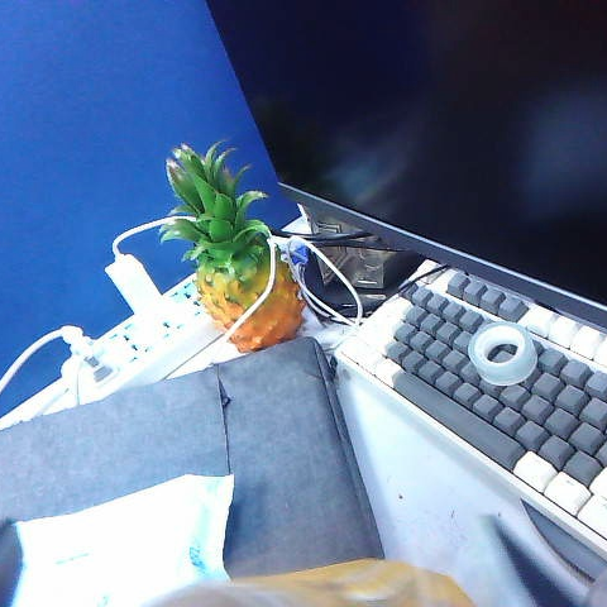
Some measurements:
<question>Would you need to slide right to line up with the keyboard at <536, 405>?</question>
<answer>Yes</answer>
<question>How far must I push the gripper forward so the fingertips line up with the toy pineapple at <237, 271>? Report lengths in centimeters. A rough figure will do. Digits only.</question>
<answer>41</answer>
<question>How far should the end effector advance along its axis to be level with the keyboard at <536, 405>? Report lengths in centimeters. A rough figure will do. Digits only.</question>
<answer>25</answer>
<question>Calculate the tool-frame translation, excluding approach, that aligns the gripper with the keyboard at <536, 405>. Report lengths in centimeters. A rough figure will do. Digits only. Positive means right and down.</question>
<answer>17, 20</answer>
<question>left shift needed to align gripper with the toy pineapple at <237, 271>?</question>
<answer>Yes</answer>
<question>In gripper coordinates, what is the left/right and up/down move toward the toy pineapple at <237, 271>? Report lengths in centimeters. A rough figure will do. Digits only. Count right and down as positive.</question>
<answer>-6, 17</answer>
